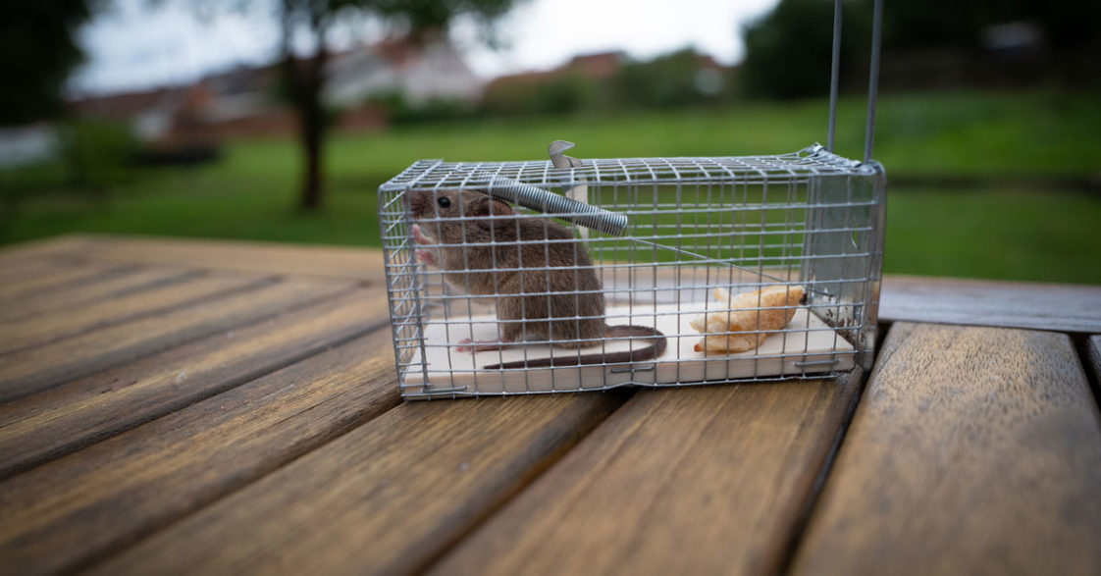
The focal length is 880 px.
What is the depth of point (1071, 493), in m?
0.229
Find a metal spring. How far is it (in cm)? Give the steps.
Location: (557, 206)
Opposite edges: (481, 185), (625, 227)
Size in the image = √((625 − 481)² + (227 − 185)²) = 150 px
True size ≈ 5.1 cm
Depth = focal length × true size / size in the image = 880 × 5.1 / 150 = 29.9 cm
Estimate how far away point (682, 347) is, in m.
0.315
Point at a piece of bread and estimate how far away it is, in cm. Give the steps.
Location: (746, 318)
Opposite edges: (695, 347), (805, 291)
Size in the image = √((805 − 695)² + (347 − 291)²) = 123 px
True size ≈ 4.3 cm
Depth = focal length × true size / size in the image = 880 × 4.3 / 123 = 30.8 cm
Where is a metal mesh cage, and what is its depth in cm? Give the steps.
Location: (630, 269)
Opposite edges: (388, 287), (881, 255)
Size in the image = √((881 − 388)² + (287 − 255)²) = 494 px
True size ≈ 17.7 cm
Depth = focal length × true size / size in the image = 880 × 17.7 / 494 = 31.5 cm
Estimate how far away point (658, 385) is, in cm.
29.8
